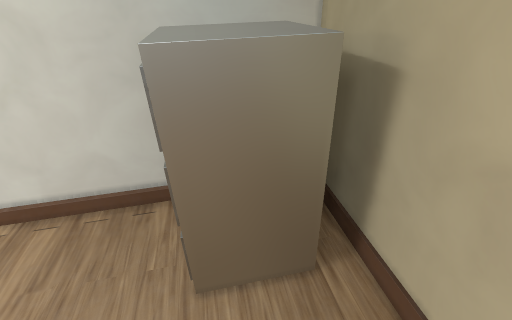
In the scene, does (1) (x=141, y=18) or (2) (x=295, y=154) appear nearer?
(2) (x=295, y=154)

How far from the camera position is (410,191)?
0.984m

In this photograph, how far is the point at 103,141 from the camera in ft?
5.175

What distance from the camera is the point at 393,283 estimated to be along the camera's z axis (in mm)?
1124

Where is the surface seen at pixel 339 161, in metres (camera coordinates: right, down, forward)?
(0.463, 0.008, 1.498)

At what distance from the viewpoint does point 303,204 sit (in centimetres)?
108.5

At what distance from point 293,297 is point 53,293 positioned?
110.0 cm

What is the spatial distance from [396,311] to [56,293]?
1.510m

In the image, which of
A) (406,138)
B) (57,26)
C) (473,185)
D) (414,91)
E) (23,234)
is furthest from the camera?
(23,234)

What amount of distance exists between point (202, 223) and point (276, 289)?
50.1 cm

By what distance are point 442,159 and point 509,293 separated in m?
0.376

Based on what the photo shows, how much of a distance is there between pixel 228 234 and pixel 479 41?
982 millimetres

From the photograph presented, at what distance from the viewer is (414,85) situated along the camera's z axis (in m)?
0.901

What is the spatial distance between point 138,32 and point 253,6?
1.950 ft

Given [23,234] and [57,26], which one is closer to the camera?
[57,26]

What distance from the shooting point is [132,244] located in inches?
58.51

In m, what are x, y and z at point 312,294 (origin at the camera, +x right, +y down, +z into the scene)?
(0.252, 0.599, 1.205)

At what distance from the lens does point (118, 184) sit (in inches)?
68.27

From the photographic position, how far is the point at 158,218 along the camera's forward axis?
1.659 m

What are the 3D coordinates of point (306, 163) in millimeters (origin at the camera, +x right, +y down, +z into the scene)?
(184, 13, 986)

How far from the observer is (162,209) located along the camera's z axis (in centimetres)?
173.1

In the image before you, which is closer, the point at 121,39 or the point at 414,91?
the point at 414,91

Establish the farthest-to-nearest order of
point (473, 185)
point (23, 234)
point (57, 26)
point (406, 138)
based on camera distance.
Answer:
1. point (23, 234)
2. point (57, 26)
3. point (406, 138)
4. point (473, 185)
